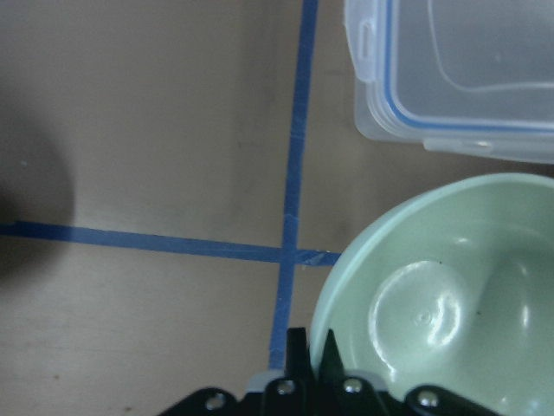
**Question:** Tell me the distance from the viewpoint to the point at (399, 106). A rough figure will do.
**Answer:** Roughly 7 inches.

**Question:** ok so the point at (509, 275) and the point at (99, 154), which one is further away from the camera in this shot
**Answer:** The point at (99, 154).

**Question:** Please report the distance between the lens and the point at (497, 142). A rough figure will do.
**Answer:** Roughly 8 inches.

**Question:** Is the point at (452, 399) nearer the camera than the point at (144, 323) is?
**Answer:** Yep.

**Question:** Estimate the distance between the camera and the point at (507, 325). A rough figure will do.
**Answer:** Roughly 7 inches.

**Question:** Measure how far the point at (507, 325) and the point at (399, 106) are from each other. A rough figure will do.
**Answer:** Roughly 4 inches.

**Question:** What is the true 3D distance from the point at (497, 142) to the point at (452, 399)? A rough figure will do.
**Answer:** Roughly 5 inches.

